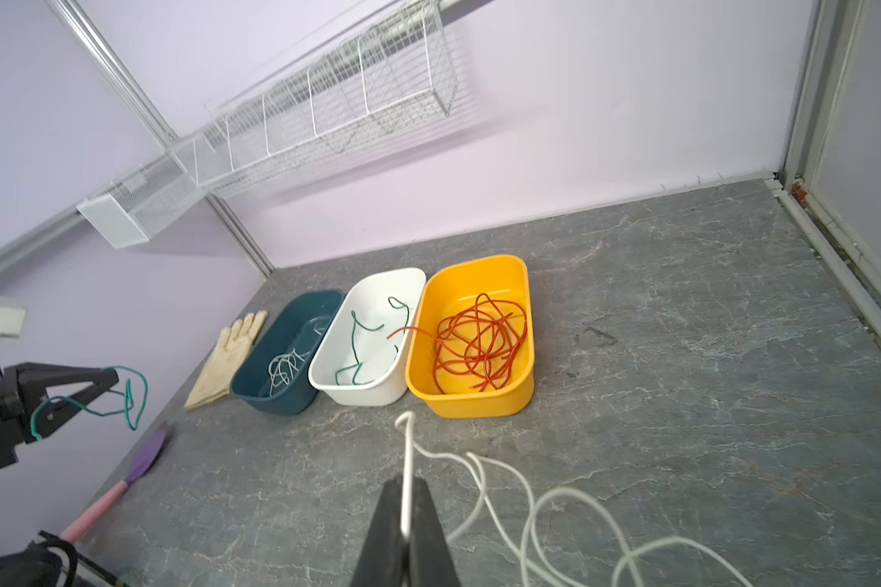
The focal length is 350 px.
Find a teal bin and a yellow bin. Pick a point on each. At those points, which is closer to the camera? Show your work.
Teal bin: at (298, 328), depth ≈ 74.9 cm
Yellow bin: at (496, 276), depth ≈ 56.7 cm
Compare the depths: 56.7 < 74.9
Closer: yellow bin
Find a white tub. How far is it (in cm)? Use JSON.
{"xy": [382, 382], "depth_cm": 47.2}
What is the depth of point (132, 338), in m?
0.796
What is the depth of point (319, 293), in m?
0.721
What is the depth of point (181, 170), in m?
0.804
